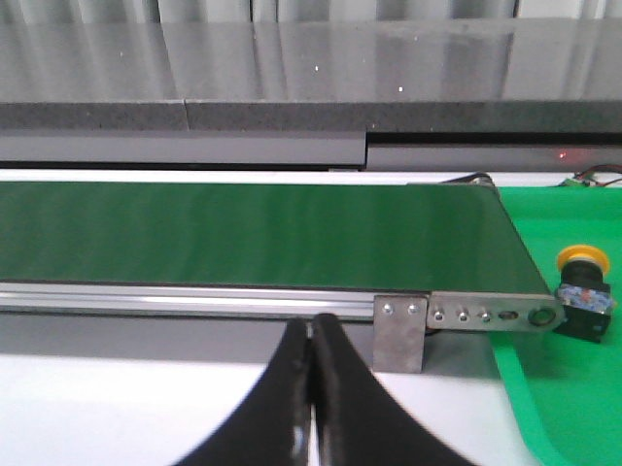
[request] Would the metal bracket at pixel 400,316 make it through a 5.9 cm-wide passage? (yes/no)
[reply] Yes.
[request] Can you tell how far the bright green plastic tray at pixel 562,381 is from the camera (centimeters)? Roughly is fine.
[reply] 32 cm.
